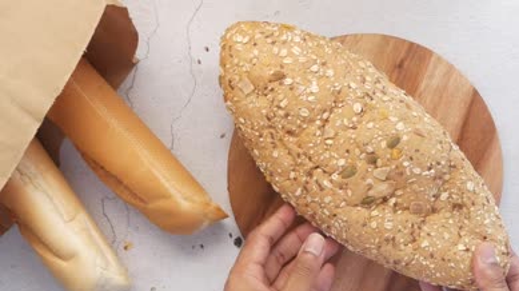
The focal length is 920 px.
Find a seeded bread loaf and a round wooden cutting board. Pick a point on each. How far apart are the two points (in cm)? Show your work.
Seeded bread loaf: at (356, 154), depth ≈ 71.5 cm
Round wooden cutting board: at (439, 104), depth ≈ 79.8 cm
Gap across the image ≈ 8.8 cm
Depth gap = 79.8 − 71.5 = 8.3 cm
Total distance = √(gap across the image² + depth gap²) = √(8.8² + 8.3²) = 12.1 cm
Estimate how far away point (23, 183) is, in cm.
76.0
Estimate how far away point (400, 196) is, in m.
0.72
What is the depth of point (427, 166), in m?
0.72
